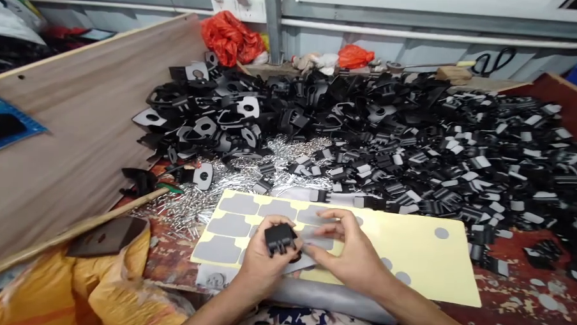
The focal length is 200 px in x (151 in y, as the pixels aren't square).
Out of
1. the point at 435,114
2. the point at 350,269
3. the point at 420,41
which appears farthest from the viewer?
the point at 420,41

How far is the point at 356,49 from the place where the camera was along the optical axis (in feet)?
2.121

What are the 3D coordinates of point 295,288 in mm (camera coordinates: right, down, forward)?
(13, 275, 334)

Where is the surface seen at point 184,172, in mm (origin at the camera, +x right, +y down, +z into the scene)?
(-247, 33, 505)

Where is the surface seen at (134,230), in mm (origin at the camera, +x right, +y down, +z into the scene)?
(-286, 169, 402)

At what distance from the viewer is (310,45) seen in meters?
0.704

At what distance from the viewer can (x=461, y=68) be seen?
0.640 meters

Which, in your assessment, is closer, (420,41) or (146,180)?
(146,180)

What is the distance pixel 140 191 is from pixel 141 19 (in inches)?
33.00

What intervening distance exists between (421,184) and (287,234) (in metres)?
0.327

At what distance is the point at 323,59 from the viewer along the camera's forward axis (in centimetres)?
65.3

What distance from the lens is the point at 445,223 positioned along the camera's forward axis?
0.372 metres

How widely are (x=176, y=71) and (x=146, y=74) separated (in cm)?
6.2

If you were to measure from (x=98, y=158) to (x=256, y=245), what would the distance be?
1.272 feet

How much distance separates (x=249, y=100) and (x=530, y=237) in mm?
752

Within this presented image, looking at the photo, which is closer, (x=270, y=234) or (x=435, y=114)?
(x=270, y=234)

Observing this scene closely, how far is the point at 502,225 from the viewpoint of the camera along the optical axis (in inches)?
16.05

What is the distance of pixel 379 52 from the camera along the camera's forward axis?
0.682 metres

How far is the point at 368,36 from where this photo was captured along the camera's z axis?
2.148 ft

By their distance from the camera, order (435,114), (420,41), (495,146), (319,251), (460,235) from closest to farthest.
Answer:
(319,251), (460,235), (495,146), (435,114), (420,41)

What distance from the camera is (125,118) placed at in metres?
0.451

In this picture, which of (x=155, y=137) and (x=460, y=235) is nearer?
(x=460, y=235)

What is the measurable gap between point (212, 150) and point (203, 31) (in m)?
0.488
